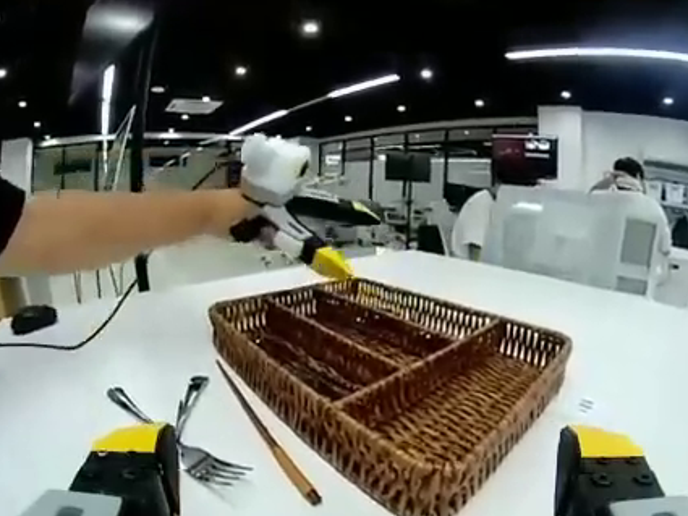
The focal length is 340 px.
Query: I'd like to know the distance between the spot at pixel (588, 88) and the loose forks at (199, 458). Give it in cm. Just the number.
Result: 551.3
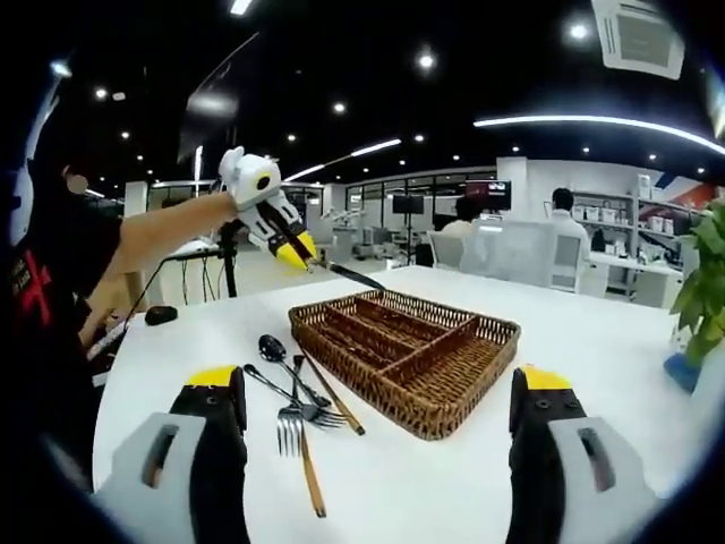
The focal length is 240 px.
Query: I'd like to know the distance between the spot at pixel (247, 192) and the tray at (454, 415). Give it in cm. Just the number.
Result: 35.9
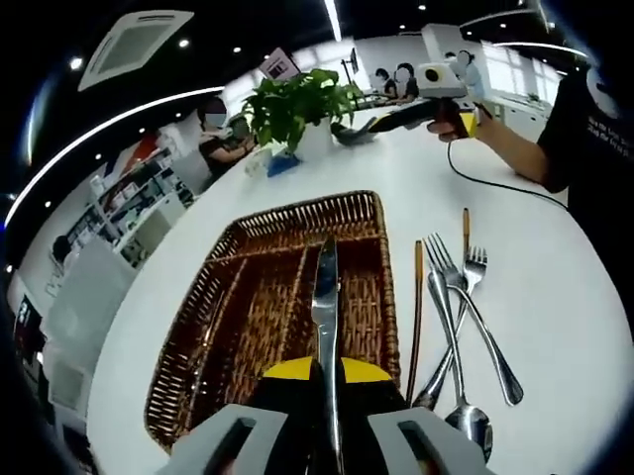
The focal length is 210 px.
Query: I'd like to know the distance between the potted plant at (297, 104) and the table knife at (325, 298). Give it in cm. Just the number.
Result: 53.6
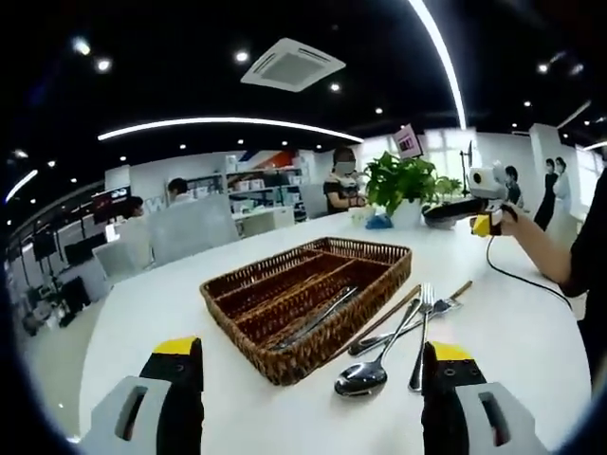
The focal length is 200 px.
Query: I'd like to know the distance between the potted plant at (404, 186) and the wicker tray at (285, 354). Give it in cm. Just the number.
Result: 69.0
